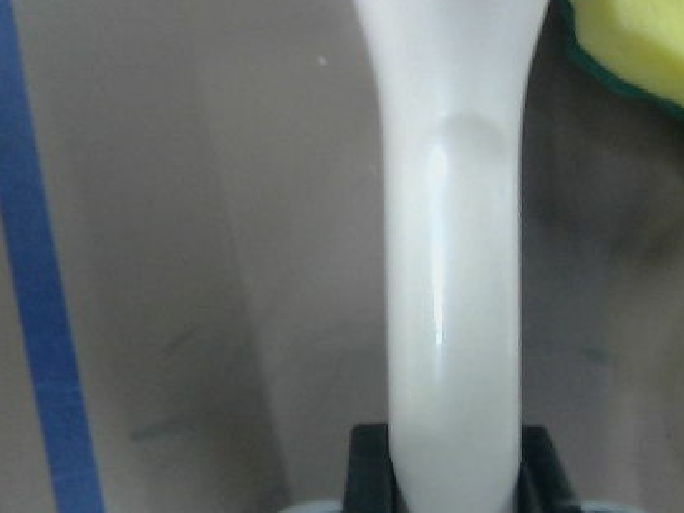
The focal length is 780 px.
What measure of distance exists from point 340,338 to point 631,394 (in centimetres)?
7.8

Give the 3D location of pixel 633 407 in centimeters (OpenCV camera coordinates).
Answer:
(7.6, 3.9, 19.6)

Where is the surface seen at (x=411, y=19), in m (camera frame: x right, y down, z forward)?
(0.012, -0.040, 0.131)

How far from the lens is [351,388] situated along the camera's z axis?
18.6 cm

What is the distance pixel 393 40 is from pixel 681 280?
113mm

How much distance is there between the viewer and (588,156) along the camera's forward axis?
197 mm

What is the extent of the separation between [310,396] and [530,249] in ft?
0.217

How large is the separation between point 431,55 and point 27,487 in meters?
0.128

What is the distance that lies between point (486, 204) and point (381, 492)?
0.052 meters

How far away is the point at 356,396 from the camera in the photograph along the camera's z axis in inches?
7.34

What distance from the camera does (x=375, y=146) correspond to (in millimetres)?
189

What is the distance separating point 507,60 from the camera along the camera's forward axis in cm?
13.2

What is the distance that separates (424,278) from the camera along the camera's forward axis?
0.439ft

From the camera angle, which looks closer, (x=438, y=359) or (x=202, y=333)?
(x=438, y=359)

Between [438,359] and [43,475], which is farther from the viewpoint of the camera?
[43,475]

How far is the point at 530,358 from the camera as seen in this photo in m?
0.192

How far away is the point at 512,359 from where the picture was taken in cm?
13.6

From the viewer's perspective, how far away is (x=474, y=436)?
134mm

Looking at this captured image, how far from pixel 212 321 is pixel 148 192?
0.108ft

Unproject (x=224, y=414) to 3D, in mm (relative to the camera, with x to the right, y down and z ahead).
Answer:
(-27, 37, 182)
